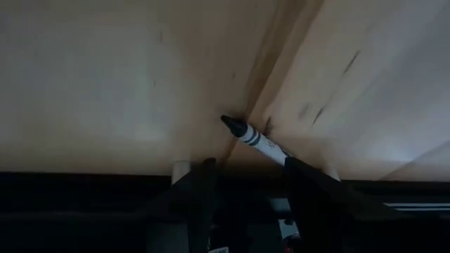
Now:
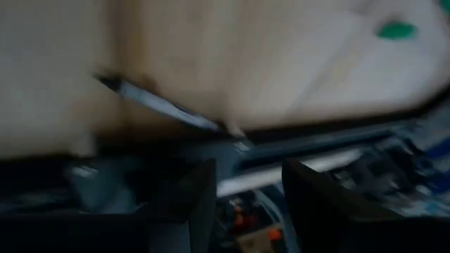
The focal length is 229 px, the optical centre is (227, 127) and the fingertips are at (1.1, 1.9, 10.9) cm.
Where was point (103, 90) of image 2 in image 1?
[219, 128]
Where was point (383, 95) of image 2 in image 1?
out of view
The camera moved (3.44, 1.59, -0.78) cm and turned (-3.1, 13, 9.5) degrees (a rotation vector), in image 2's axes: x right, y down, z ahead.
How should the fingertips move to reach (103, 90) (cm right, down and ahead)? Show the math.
In image 1: (219, 128)
Lens distortion: small
With the camera's turn undone = (219, 128) rotated by (3.1, -13, -9.5) degrees = (165, 121)
Shift in x = 165 - 103 = 62 px
Pixels from centre = 165 - 227 = -62 px
Depth = (focal length · move right - pixels from centre · move ahead) / shift = (229 · 3.44 - (-62) · (-0.78)) / 62 = (787.76 - 48.36) / 62 = 739.4 / 62 = 11.9 cm
Right of the camera = (x - centre x) · depth / focal length = (103 - 227) · 11.9 / 229 = -6.4 cm
Down from the camera = (y - centre y) · depth / focal length = (90 - 127) · 11.9 / 229 = -1.9 cm
Offset = (right, down, depth) - fingertips = (-6.4, -1.9, 11.9) - (1.1, 1.9, 10.9) = (-7.5, -3.8, 1.0) cm
Would closing now pinch that exact spot? no
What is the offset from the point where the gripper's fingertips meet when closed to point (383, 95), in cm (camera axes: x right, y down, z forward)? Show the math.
In image 1: out of view, so can't triangulate
Estimated depth ≈ 24.5 cm
Right of the camera ≈ 16.9 cm
Down from the camera ≈ -3.4 cm
Offset = (right, down, depth) - fingertips = (16.9, -3.4, 24.5) - (1.1, 1.9, 10.9) = (15.8, -5.3, 13.6) cm
Would closing now pinch that exact spot? no
